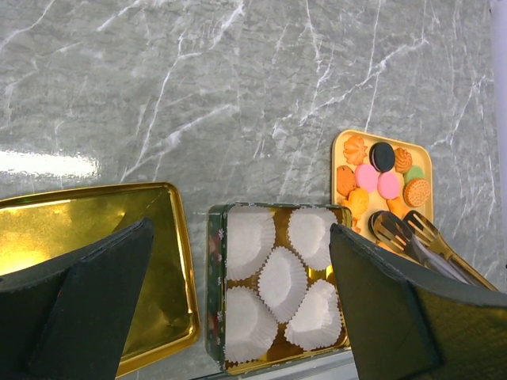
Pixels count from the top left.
Query: Is the orange cookie seen at (417, 190) lost if only the left half of the frame is kept?
Result: Yes.
Query: Would shifting the gripper slightly leftward, as seen by the camera, bring it nearer to the orange cookie seen at (417, 190)?
Result: No.
Query: Nudging the paper cup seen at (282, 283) sideways with fingers on its left side in the camera's view: toward the gripper or away from the gripper?
Result: Away from the gripper.
Query: After a pan to centre the black cookie seen at (383, 157) that goes twice as far as needed, on which side of centre does the black cookie seen at (383, 157) end up, left or right?
Result: Left.
Query: If the paper cup were slid straight toward the black cookie seen at (383, 157), would it move left or right across the image?
Result: Right.
Query: Which side of centre, left or right, is the only one the part of the gold tin seen at (44, 226) is absent from?
Result: Right.
